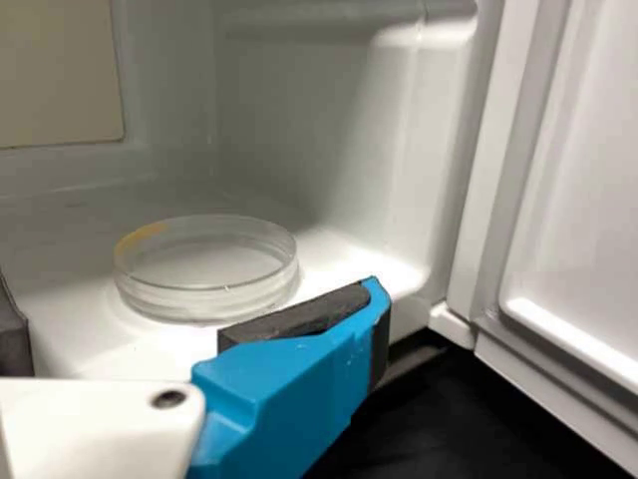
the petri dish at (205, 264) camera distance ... 265 millimetres
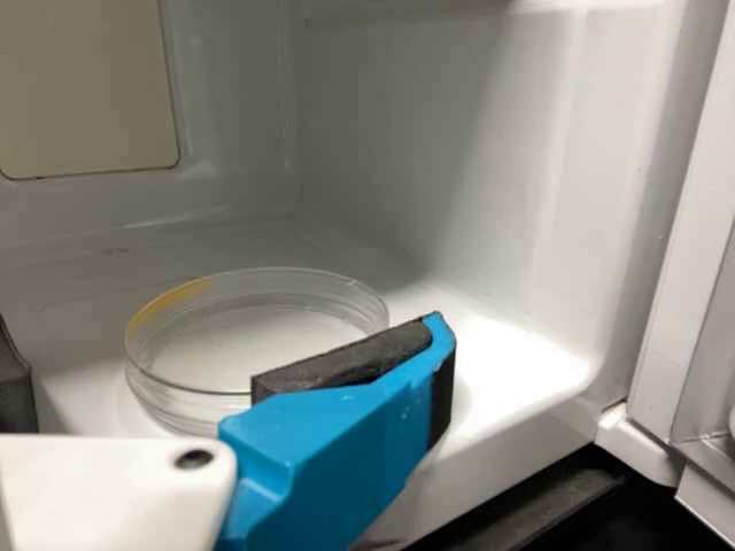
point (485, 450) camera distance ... 168 millimetres
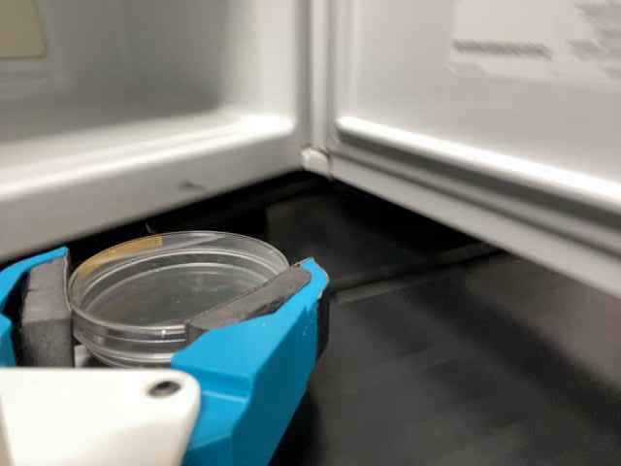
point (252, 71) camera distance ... 353 millimetres
